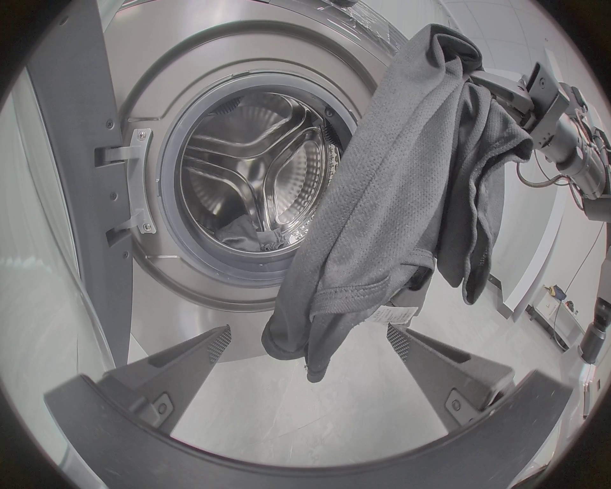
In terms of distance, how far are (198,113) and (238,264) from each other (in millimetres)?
239

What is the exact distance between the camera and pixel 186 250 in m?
0.203

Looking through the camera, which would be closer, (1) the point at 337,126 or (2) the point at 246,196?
(1) the point at 337,126

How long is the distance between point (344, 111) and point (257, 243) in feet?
0.998

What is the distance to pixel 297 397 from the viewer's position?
1.090 ft

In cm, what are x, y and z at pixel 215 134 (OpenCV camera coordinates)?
(-23.9, -29.7, 36.0)

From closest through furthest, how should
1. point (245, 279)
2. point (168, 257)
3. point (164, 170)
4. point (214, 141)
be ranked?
point (164, 170), point (168, 257), point (245, 279), point (214, 141)

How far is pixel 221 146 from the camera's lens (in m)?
0.378

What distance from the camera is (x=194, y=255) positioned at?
0.213 metres

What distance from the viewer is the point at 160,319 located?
0.225 meters

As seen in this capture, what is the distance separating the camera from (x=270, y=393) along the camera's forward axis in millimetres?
326

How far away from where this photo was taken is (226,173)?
0.414 m

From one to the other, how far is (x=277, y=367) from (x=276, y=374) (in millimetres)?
21

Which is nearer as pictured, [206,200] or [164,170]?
[164,170]

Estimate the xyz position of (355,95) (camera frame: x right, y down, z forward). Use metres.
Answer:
(0.076, -0.225, 0.190)

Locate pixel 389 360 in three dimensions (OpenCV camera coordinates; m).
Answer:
(0.300, 0.411, 0.472)

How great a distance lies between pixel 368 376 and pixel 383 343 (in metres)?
0.163

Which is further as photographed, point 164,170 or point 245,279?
point 245,279

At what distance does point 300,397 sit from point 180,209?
0.492m

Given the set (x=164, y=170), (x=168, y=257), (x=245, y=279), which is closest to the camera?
(x=164, y=170)

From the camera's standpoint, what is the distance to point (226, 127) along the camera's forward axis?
1.193ft

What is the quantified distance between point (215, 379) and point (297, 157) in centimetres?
68.2

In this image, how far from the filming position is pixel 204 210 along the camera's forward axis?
1.501ft
